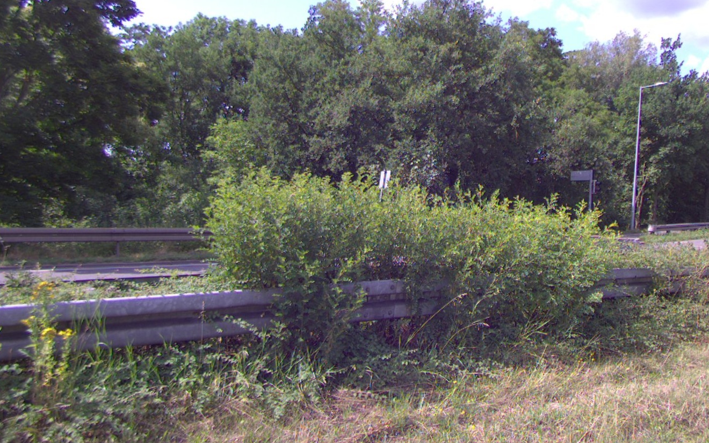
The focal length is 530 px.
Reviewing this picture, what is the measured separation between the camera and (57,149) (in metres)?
15.5

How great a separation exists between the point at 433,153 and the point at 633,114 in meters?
19.7

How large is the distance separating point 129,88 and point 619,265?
13.6m

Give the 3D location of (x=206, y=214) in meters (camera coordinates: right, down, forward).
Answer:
(-0.96, -0.04, 3.52)

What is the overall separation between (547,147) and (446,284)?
92.5ft

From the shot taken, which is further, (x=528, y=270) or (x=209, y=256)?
(x=528, y=270)

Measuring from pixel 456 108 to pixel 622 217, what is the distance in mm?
16221

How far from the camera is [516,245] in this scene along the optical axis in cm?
426

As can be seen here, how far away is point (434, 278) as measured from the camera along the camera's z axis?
4.17m

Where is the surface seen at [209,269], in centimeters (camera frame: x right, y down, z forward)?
(-101, 32, 376)

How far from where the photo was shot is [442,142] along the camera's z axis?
2094cm

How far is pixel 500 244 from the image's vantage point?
4.54 meters

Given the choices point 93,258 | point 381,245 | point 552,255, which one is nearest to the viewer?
point 381,245

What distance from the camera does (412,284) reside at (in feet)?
13.7

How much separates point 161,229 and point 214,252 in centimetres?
1101

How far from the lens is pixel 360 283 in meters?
3.92

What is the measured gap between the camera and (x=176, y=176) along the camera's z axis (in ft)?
124

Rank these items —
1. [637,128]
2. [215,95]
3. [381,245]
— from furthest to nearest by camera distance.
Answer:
1. [215,95]
2. [637,128]
3. [381,245]

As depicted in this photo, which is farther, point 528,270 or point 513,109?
point 513,109

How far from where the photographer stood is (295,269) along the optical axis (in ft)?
11.6

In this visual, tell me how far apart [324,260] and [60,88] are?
490 inches

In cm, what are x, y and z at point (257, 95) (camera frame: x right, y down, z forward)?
(-466, -588, 2588)
